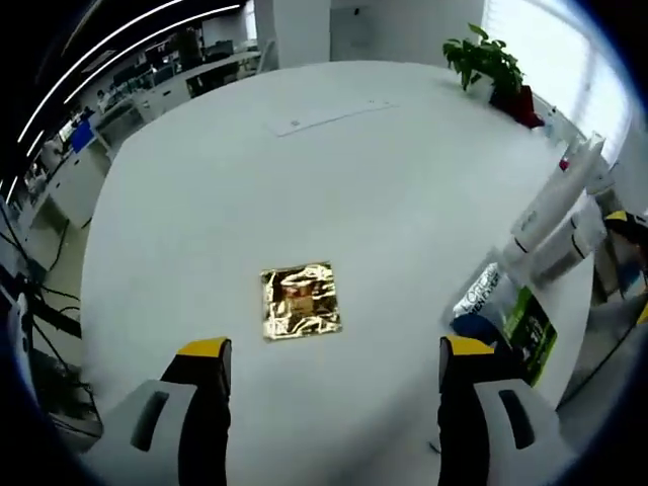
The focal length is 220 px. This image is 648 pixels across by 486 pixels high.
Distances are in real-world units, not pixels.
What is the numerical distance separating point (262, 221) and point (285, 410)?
0.603ft

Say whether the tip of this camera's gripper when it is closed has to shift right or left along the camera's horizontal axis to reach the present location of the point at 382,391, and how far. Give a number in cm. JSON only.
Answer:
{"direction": "right", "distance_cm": 4.4}

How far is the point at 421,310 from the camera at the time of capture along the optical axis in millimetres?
167

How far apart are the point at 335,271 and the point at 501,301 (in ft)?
0.58

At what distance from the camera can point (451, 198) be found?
238 millimetres

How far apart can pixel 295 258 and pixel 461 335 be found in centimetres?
16.9

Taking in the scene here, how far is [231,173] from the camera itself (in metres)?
0.27

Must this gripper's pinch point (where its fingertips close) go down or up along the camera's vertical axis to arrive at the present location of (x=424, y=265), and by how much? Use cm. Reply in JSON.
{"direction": "up", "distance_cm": 2.8}

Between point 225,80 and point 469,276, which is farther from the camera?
point 225,80

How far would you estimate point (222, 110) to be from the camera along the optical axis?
1.385ft

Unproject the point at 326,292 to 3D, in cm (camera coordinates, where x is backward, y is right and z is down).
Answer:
(-17.9, -0.2, 4.2)

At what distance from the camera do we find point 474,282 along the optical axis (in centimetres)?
17.6

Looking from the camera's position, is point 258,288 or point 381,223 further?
point 381,223

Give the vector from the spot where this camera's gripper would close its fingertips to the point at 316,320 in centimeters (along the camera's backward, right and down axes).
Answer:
(-4.2, -0.7, 1.3)

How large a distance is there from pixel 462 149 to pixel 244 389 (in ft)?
1.51

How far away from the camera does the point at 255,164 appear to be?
277 millimetres

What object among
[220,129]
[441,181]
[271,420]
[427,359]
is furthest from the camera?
[220,129]

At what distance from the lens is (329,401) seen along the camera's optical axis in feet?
0.43

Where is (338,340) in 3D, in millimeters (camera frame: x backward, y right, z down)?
(-157, 8, 77)

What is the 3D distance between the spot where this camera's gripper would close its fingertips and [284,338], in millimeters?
54

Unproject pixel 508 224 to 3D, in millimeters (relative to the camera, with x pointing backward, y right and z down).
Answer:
(-217, 248, -25)

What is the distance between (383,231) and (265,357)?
16.1cm

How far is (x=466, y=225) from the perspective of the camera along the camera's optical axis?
215 mm

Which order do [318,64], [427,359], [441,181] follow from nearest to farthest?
1. [427,359]
2. [441,181]
3. [318,64]

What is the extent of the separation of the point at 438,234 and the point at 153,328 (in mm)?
321

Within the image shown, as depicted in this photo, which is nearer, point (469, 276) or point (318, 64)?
point (469, 276)

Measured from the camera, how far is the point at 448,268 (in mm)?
187
